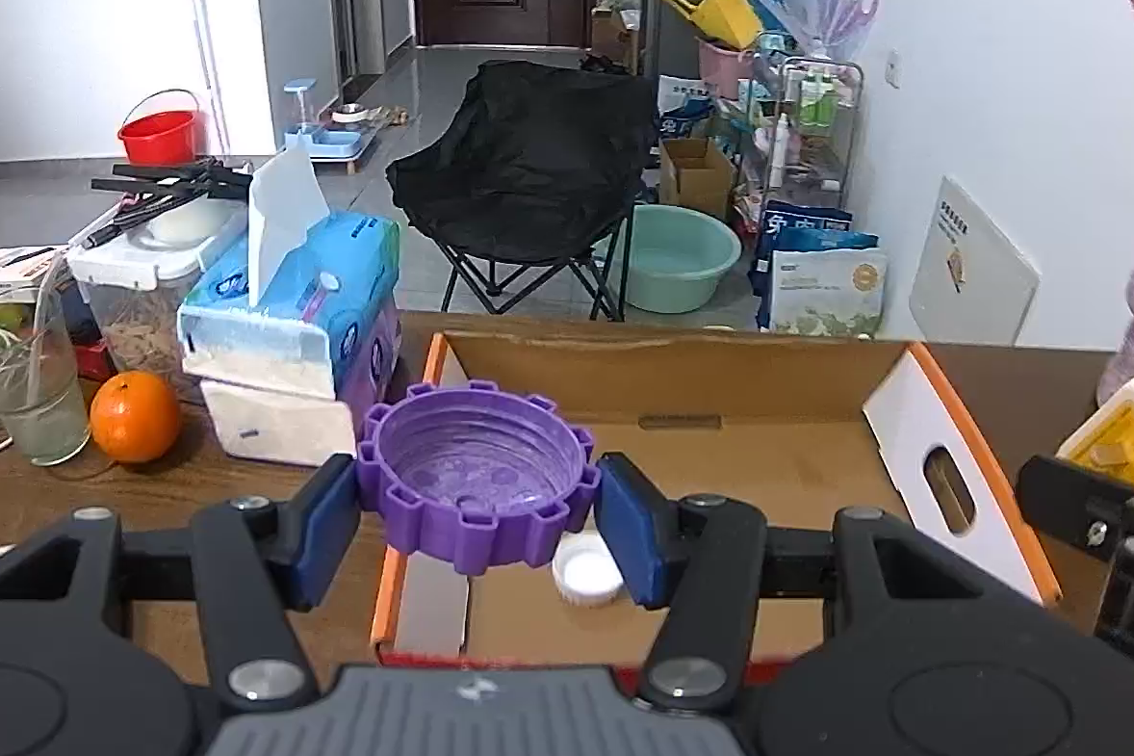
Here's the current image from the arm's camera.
1. Could you tell me the width of the purple toothed lid at <480, 484>, in mm?
Something like 48 mm.
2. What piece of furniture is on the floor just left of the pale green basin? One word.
Chair
3. camera to the purple toothed lid at <480, 484> distance pls
Measure in mm.
About 154 mm from the camera.
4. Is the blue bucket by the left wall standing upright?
The bucket by the left wall is upright, but it's red, not blue.
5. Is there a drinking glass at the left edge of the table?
Yes, a clear glass is at the left edge of the table.
